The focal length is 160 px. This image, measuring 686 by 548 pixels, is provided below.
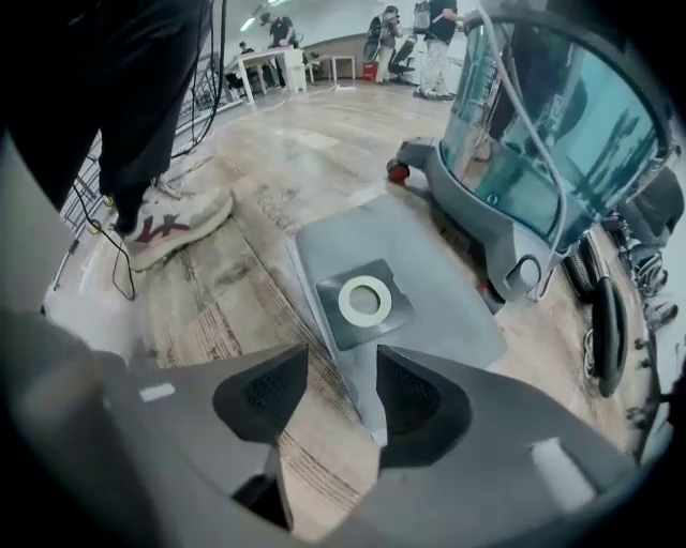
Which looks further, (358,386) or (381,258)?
(381,258)

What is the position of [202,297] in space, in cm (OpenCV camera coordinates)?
(-23.3, 4.7, 21.7)

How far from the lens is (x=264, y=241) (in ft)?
0.857

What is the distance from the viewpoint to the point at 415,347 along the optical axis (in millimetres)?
180

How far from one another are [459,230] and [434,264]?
10.5cm

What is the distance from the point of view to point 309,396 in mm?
161

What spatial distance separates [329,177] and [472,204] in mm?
289

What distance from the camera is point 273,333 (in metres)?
0.194

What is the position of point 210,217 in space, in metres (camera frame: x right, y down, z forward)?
(-0.257, -0.098, 0.257)

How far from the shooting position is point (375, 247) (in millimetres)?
248

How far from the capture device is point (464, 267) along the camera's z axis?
228mm

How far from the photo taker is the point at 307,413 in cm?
15.1

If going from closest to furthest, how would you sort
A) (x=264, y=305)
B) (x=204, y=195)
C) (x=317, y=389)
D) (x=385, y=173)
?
(x=317, y=389)
(x=264, y=305)
(x=204, y=195)
(x=385, y=173)

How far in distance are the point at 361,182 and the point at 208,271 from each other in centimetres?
34.8

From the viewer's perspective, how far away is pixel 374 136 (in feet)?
1.521

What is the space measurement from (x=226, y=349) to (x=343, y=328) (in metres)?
0.166

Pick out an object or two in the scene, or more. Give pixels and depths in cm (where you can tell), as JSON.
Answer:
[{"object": "vacuum cleaner", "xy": [541, 139]}, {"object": "grey dust bag", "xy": [429, 288], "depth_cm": 21.4}, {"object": "white ring", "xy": [366, 300]}]

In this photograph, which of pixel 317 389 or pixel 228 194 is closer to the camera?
pixel 317 389
